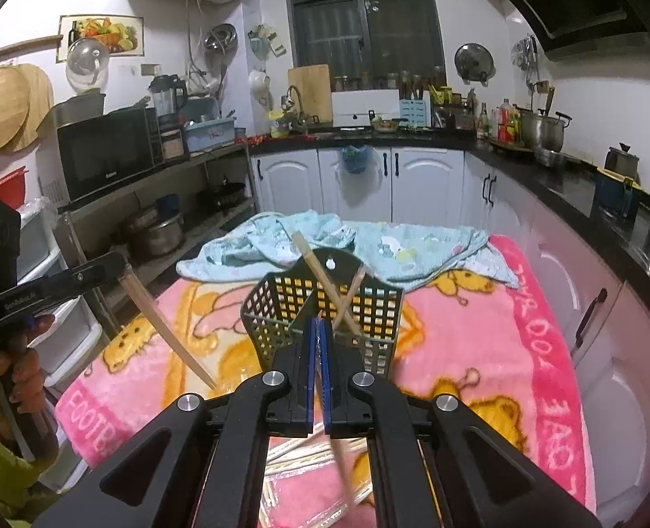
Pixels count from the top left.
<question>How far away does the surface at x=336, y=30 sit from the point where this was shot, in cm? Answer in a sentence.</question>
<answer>In camera coordinates, the surface at x=336, y=30 has a depth of 154 cm.</answer>
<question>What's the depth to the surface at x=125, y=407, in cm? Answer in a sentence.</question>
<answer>The surface at x=125, y=407 sits 27 cm from the camera.</answer>
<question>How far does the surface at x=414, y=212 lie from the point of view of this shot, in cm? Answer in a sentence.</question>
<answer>From the lens, the surface at x=414, y=212 is about 146 cm away.</answer>
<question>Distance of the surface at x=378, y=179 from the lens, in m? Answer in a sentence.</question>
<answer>The estimated depth of the surface at x=378, y=179 from the camera is 1.41 m.</answer>
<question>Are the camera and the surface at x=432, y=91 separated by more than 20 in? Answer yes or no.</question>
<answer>yes</answer>
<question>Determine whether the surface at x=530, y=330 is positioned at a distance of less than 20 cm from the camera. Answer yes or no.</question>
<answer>no</answer>
